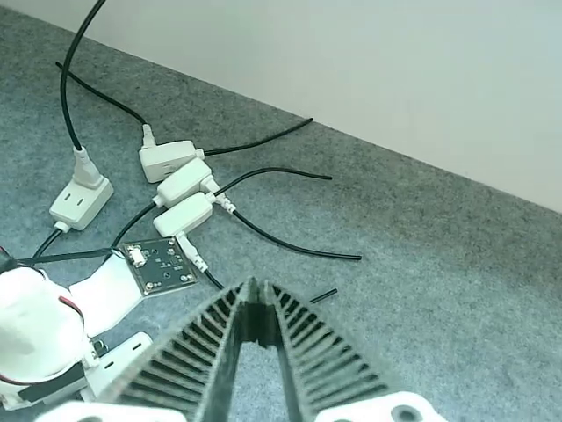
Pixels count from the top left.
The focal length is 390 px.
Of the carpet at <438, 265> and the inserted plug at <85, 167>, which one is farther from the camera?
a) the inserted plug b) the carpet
b

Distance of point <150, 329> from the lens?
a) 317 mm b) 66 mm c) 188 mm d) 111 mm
a

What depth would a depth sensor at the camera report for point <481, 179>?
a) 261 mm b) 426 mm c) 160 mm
b

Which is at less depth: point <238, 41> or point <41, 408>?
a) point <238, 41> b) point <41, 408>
b

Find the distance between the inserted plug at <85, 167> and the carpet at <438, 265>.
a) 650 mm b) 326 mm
b

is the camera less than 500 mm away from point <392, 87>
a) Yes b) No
a

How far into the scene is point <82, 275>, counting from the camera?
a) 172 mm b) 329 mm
b

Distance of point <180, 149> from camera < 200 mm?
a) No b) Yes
a

